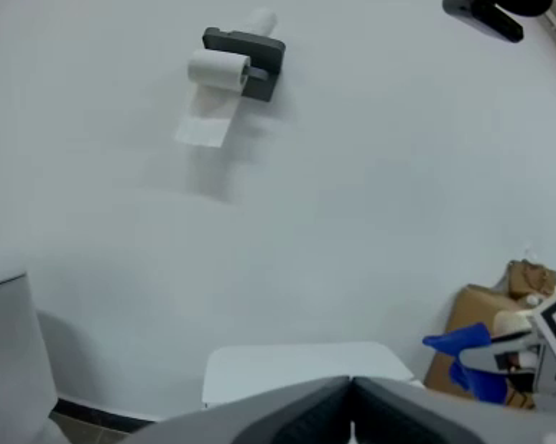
further back: the white tank seen at (292, 368) or the blue cloth seen at (487, 384):
white tank
camera depth of the spot at pixel (394, 269) (cm):
54.5
depth to the spot at pixel (286, 167) (cm):
52.2
measured depth of the spot at pixel (364, 89) (cm):
51.9
farther-by the spot at pixel (177, 164) vs the spot at pixel (216, 411) (cm):
44.7
